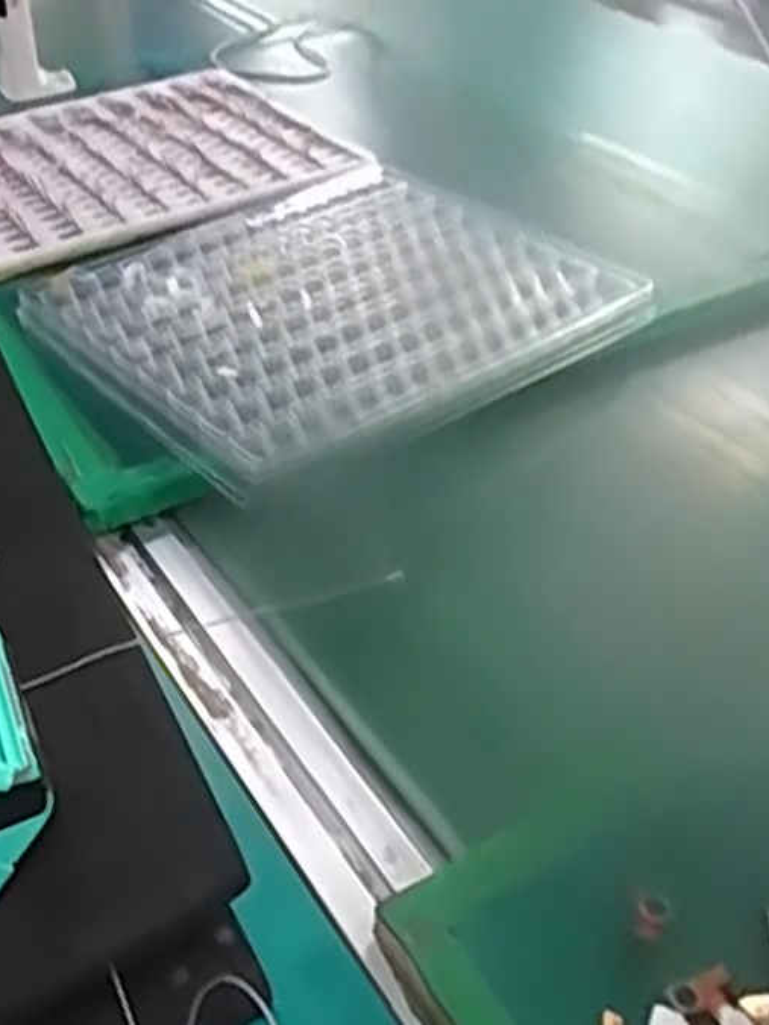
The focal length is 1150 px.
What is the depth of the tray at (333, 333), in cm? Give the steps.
Edges: (19, 317), (651, 282)
Actual span ≈ 36.0 cm
Span in the image = sqrt((651 - 19)^2 + (317 - 282)^2) = 633 px
Depth = focal length * actual span / span in the image = 1150 * 36.0 / 633 = 65.4 cm
